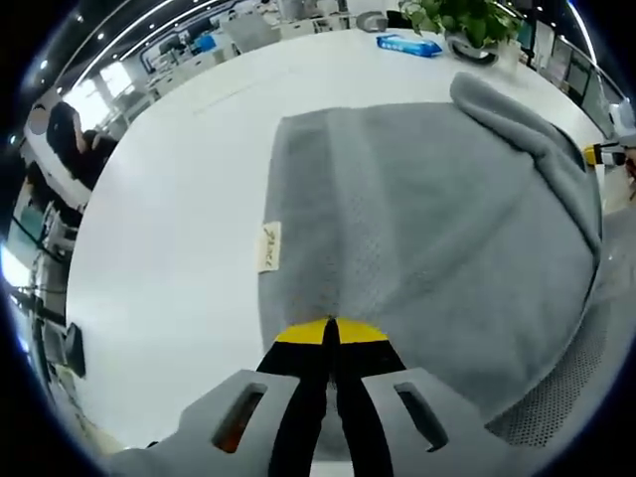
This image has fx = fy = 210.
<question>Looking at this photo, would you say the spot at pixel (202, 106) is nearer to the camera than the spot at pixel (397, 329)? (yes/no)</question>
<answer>no</answer>
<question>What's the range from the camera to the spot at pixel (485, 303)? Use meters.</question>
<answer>It's 0.104 m away.</answer>
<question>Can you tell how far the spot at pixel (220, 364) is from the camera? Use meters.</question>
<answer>That's 0.115 m.</answer>
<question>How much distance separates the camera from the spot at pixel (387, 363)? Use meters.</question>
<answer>Maybe 0.066 m.</answer>
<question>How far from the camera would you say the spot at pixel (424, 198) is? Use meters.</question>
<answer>Maybe 0.150 m.</answer>
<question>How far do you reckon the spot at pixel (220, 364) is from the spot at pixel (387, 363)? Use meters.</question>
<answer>0.120 m or so.</answer>
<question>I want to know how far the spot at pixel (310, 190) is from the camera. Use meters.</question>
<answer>It's about 0.172 m away.</answer>
